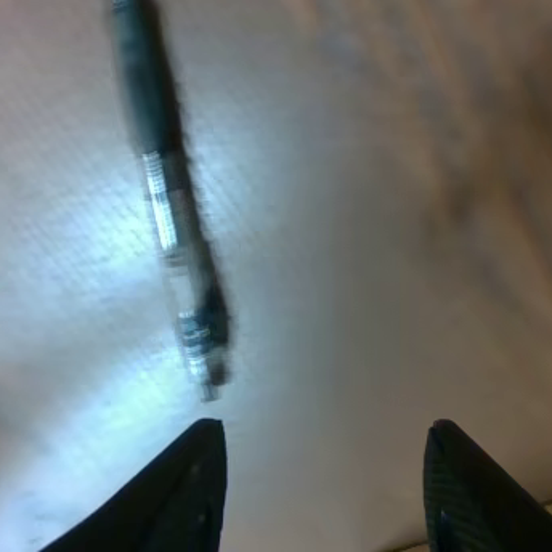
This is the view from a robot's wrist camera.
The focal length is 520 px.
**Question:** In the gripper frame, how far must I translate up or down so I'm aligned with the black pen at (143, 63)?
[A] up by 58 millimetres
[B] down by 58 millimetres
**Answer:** [A] up by 58 millimetres

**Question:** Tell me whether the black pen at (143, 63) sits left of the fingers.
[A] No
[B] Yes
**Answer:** [B] Yes

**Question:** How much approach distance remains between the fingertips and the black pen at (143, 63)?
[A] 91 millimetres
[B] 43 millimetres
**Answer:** [A] 91 millimetres

